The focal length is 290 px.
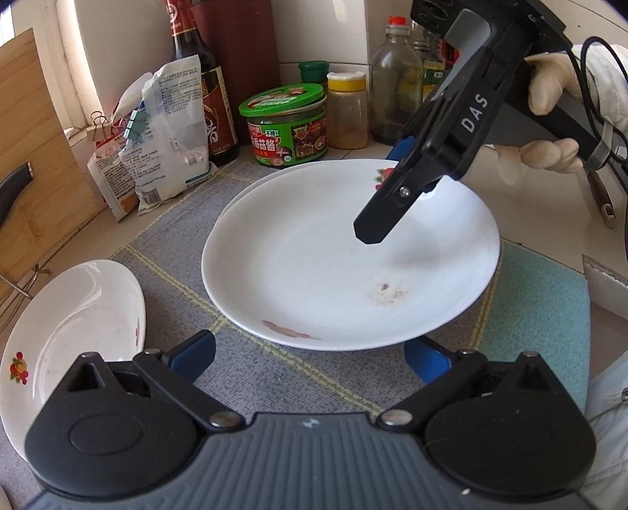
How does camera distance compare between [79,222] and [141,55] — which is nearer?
[79,222]

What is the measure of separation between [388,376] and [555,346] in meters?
0.13

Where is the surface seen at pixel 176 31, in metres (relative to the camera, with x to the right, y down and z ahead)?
(-0.156, -0.269, 0.231)

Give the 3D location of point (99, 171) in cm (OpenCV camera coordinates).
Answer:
(-24.7, -10.7, 26.3)

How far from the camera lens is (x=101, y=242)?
28.1cm

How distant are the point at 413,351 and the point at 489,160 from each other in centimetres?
33.6

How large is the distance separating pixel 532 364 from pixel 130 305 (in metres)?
0.24

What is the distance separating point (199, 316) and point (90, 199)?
0.17 m

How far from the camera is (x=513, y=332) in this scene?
6.48 inches

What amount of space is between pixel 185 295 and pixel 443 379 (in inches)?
7.72

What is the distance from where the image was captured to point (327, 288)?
185 millimetres

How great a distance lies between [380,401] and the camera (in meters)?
0.15

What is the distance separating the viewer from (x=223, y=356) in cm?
17.7

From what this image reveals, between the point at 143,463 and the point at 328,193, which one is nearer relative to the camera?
the point at 143,463

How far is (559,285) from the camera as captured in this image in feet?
0.60

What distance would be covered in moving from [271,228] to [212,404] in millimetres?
162

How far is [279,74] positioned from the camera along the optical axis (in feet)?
1.22

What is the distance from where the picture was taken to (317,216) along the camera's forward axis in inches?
8.99

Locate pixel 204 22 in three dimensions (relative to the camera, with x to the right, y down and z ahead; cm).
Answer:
(-13.4, -30.1, 25.3)

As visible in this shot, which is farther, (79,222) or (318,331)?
(79,222)

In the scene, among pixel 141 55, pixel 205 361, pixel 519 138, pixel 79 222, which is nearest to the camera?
pixel 205 361

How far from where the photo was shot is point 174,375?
7.8 cm

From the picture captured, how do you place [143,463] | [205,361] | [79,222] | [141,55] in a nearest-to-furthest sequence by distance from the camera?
1. [143,463]
2. [205,361]
3. [79,222]
4. [141,55]
